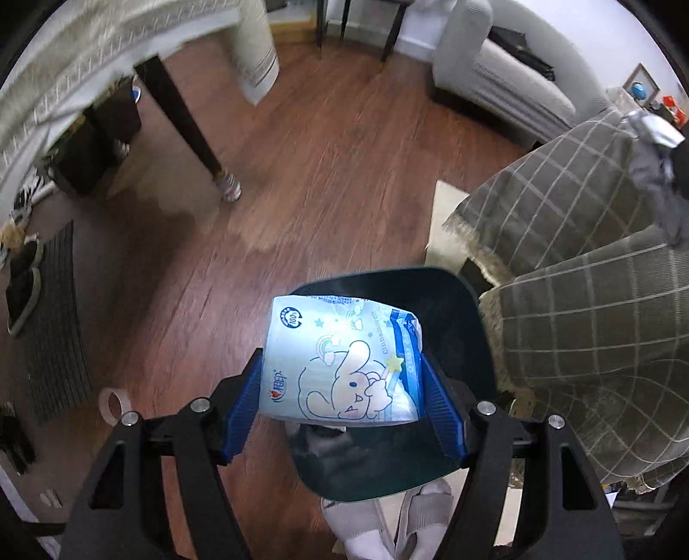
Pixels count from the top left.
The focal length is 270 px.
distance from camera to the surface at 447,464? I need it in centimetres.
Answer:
22.0 cm
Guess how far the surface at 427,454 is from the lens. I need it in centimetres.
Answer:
26.5 cm
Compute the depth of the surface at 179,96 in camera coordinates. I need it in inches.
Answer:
11.4 in
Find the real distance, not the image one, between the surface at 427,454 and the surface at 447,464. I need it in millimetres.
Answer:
48 mm
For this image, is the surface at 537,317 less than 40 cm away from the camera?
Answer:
Yep
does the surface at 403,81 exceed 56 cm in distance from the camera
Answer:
Yep
